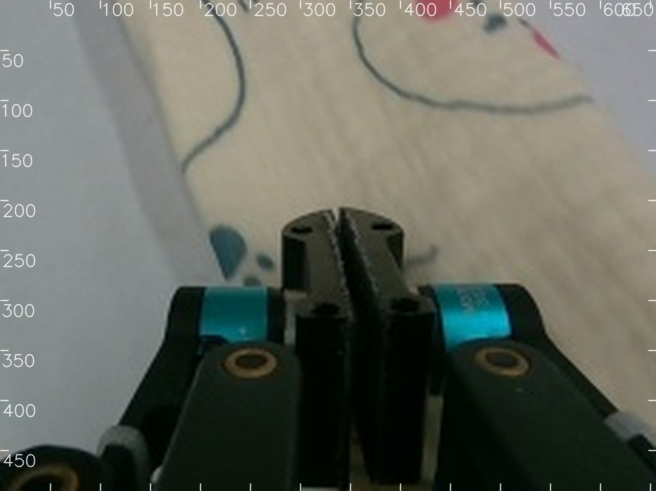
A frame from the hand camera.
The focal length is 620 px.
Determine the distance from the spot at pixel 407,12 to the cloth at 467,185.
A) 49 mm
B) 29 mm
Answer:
A
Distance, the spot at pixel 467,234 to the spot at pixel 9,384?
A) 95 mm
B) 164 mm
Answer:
A
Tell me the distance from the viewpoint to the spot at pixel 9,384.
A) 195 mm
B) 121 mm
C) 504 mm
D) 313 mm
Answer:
B
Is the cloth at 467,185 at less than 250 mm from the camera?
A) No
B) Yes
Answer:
B
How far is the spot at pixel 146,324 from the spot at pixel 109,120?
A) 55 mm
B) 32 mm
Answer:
A
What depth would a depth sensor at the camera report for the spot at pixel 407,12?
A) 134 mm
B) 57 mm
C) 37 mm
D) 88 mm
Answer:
A
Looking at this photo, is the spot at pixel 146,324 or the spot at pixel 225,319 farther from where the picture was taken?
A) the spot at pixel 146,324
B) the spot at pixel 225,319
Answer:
A
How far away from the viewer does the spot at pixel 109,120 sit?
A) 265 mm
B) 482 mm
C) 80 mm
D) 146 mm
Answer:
D
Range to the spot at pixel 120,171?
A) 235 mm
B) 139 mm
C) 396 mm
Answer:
B
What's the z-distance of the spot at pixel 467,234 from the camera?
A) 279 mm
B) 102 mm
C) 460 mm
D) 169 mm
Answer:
B
